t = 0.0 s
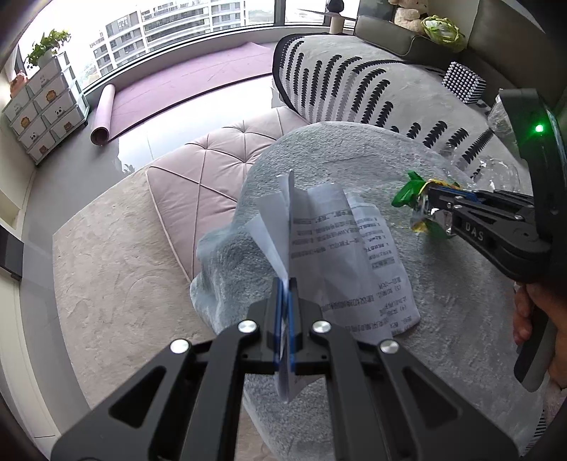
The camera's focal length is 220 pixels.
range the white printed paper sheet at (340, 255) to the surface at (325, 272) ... 0.017 m.
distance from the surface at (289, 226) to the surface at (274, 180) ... 0.127 m.
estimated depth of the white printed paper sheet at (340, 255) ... 0.157 m.
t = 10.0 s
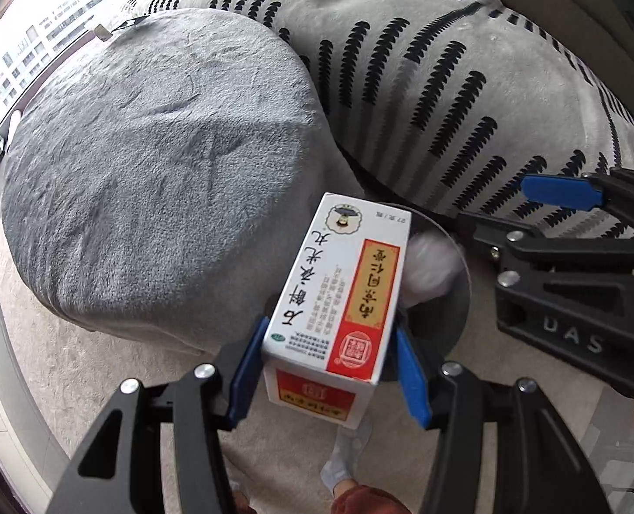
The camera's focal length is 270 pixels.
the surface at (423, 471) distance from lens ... 0.436 m.
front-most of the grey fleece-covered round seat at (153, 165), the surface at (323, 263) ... The surface at (323, 263).
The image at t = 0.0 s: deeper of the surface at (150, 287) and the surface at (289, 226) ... The surface at (150, 287).
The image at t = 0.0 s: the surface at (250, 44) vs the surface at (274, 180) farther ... The surface at (250, 44).
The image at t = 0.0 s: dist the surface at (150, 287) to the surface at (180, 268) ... 0.123 m.
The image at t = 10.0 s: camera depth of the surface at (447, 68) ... 0.267 m.
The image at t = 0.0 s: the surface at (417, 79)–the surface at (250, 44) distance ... 2.058 m.
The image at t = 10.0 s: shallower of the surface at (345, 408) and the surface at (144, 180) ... The surface at (345, 408).
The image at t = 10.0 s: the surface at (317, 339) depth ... 0.099 m.
